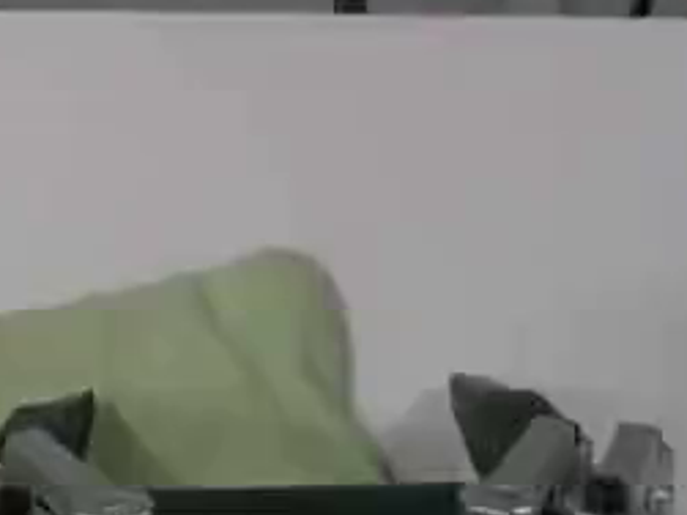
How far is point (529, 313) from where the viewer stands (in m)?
0.257

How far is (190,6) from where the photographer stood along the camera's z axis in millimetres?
1687

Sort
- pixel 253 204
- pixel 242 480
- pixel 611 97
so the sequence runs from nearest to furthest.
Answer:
pixel 242 480 < pixel 253 204 < pixel 611 97

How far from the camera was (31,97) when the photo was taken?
0.332m

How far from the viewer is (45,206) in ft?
0.933

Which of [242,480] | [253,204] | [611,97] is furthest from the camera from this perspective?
[611,97]

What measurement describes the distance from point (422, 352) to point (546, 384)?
3.2 centimetres

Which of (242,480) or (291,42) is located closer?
(242,480)

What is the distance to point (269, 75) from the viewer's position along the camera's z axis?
348mm

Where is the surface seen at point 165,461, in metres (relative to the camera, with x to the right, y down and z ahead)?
(-0.042, 0.048, 0.214)

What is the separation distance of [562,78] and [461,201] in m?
0.090

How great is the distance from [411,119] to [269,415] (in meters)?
0.142

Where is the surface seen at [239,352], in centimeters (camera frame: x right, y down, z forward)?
(-2.8, 2.5, 24.0)

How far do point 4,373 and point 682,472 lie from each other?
168mm

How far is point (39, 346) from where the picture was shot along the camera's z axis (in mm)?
238

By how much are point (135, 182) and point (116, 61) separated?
0.082m

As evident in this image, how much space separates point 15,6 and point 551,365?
168.3 cm

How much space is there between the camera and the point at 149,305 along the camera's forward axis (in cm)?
25.2

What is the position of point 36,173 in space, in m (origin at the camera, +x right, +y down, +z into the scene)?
(-0.104, -0.028, 0.297)

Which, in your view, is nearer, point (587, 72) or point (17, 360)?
point (17, 360)

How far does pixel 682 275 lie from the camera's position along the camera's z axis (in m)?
0.271

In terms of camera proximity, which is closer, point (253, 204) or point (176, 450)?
point (176, 450)

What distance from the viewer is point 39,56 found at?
1.167 feet
